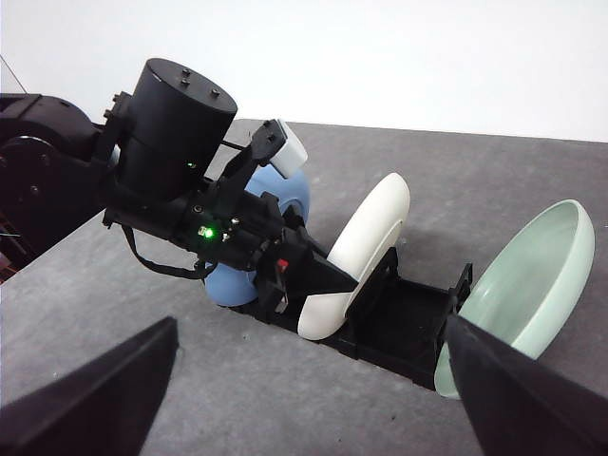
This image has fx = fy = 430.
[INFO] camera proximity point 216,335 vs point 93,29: point 216,335
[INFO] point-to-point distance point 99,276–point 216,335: 305 mm
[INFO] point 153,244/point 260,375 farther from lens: point 153,244
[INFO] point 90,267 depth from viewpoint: 766 mm
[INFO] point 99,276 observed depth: 737 mm
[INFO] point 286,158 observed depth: 327 mm
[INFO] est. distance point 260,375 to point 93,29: 1166 mm
